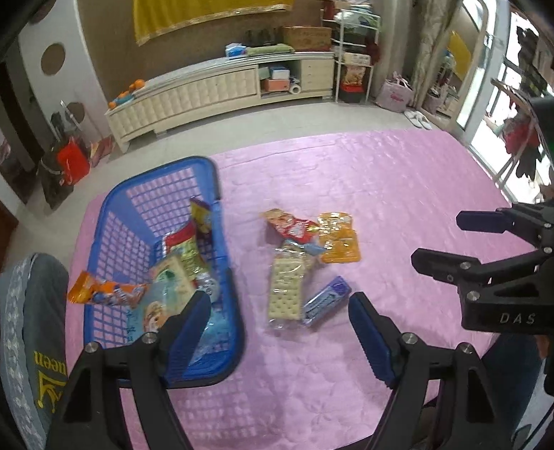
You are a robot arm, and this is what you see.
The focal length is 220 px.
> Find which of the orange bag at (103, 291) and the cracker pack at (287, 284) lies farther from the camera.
The cracker pack is farther.
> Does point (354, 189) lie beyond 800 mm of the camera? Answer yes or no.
No
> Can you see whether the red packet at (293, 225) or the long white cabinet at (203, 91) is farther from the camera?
It would be the long white cabinet.
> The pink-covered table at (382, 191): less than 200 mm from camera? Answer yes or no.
No
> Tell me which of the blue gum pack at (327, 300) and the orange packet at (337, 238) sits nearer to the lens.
The blue gum pack, by the look of it.
